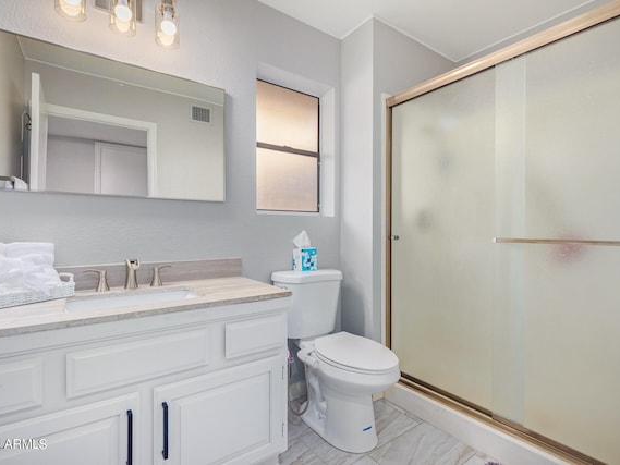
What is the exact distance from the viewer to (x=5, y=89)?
1271 millimetres

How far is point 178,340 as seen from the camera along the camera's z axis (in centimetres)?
113

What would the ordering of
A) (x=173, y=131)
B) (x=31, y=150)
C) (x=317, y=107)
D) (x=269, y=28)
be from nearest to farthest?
(x=31, y=150) < (x=173, y=131) < (x=269, y=28) < (x=317, y=107)

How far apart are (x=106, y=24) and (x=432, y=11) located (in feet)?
5.96

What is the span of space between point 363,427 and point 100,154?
1.79m

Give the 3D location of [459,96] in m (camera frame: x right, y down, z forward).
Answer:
(0.83, -0.75, 1.72)

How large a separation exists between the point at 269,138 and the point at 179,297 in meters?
1.20

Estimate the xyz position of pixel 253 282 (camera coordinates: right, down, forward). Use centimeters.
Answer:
(-28, 25, 157)

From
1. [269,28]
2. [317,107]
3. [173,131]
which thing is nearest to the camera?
[173,131]

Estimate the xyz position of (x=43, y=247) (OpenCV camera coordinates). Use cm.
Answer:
(-106, 6, 129)

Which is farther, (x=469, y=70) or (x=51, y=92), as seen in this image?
(x=469, y=70)

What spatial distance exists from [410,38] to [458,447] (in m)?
2.53

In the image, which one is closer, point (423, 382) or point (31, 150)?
point (31, 150)

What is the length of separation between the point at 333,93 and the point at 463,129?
93 centimetres

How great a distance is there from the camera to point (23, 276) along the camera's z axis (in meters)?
1.14

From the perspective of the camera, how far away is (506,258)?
60.0 inches

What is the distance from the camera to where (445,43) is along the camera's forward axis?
229cm

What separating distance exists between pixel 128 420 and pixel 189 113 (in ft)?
4.52

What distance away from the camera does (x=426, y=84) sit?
6.09 feet

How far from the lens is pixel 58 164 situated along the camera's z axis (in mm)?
1366

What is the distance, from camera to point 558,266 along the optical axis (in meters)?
1.35

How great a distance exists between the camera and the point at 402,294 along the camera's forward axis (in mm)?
2029

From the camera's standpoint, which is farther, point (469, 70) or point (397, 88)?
point (397, 88)
